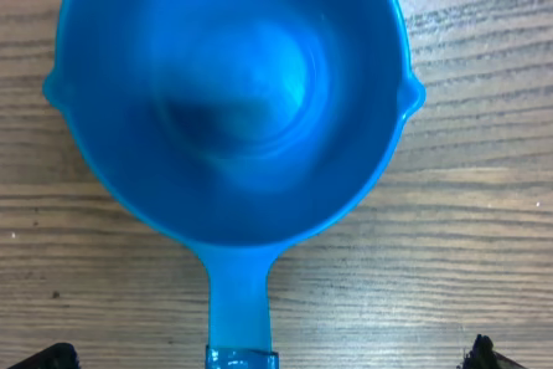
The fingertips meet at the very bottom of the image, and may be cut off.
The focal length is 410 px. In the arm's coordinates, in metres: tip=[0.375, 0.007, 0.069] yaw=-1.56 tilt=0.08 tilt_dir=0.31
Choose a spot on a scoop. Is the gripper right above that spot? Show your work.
Scoop: at (228, 112)
Spot straight below the gripper: (278, 300)
Offset right in the picture ≈ -0.019 m
Offset up in the picture ≈ 0.050 m
Picture right, in the arm's axes = (cos(yaw), sin(yaw)) = (cos(-1.56), sin(-1.56)) = (0.011, -1.000)
Picture up, in the arm's axes = (-sin(yaw), cos(yaw)) = (1.000, 0.011)
Move = offset right × picture right + offset up × picture up = -0.019 × (0.011, -1.000) + 0.050 × (1.000, 0.011) = (0.050, 0.020) m
New position = tip + move = (0.375, 0.007) + (0.050, 0.020) = (0.425, 0.027) m
Distance to move = √(0.050² + 0.020²) = 0.054 m
Lined up (within 0.02 m)? 0.054 ≥ 0.02, so no
